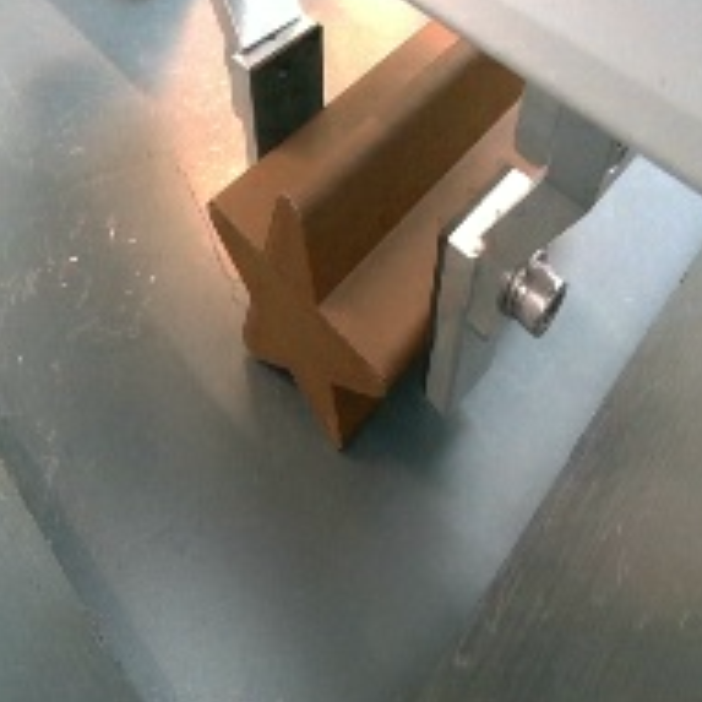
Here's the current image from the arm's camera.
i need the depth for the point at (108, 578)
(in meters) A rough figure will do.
0.12 meters, roughly.
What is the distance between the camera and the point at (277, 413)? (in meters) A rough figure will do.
Around 0.15 meters.
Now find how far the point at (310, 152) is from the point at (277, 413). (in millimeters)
Estimated: 49 millimeters.
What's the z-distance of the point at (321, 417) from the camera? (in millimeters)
About 142 millimeters.
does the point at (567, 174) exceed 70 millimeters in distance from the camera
yes
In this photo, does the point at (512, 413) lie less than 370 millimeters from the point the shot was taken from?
yes
